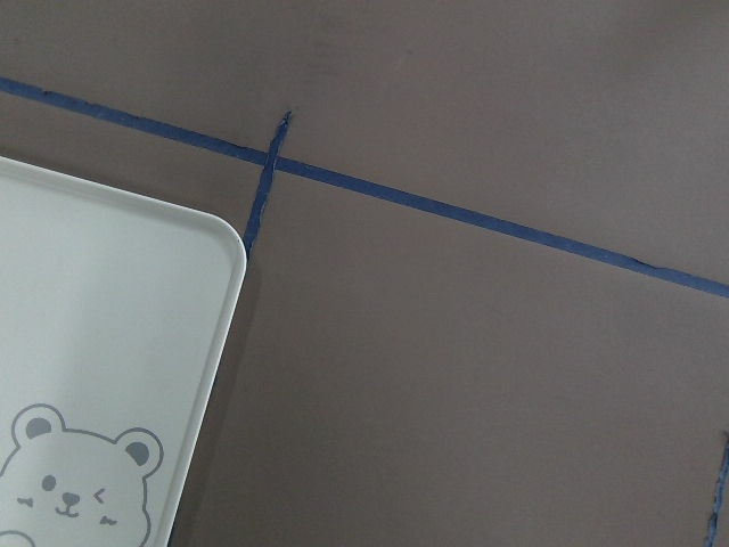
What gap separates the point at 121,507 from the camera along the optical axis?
1.193 ft

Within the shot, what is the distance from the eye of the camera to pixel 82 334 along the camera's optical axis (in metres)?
0.367

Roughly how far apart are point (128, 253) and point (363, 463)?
225 millimetres

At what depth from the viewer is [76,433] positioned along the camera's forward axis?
1.192 feet

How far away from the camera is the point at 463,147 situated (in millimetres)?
404

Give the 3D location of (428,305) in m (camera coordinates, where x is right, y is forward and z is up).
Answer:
(0.048, 0.395, -0.022)

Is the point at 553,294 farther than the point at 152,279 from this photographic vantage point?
Yes

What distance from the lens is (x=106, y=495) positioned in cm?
36.3

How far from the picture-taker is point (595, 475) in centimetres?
40.1

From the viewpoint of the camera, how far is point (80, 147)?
1.231ft

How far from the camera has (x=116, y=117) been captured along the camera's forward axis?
1.244 feet

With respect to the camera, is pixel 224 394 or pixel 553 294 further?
pixel 553 294

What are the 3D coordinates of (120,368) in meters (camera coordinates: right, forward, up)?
(-0.170, 0.368, -0.064)

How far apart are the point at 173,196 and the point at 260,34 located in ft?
0.447

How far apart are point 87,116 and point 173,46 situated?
80mm

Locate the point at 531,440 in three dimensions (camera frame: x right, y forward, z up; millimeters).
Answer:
(125, 397, -123)

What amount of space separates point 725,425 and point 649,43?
0.309 metres

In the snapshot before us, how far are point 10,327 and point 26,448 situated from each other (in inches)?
3.27

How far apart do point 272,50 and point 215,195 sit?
4.58 inches

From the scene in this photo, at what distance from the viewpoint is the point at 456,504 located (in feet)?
1.276
